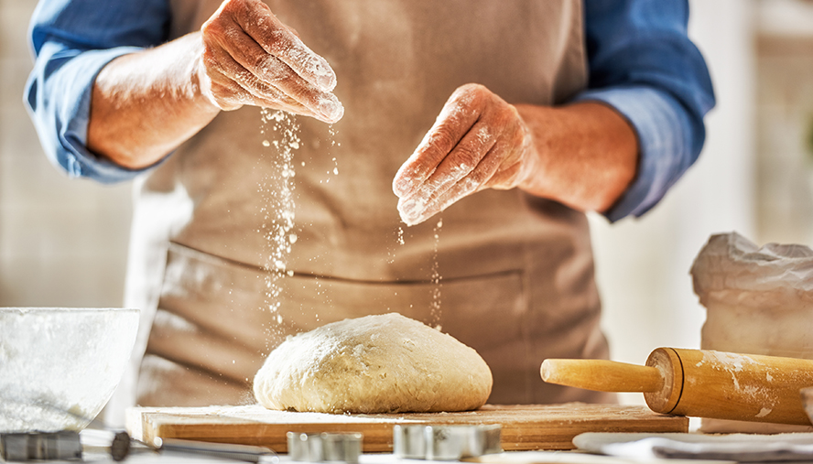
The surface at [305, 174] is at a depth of 114 cm.
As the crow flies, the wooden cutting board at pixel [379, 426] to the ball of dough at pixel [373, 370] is 9 cm.
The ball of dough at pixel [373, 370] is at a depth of 100 cm.
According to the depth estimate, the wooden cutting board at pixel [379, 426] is 92 cm from the camera.
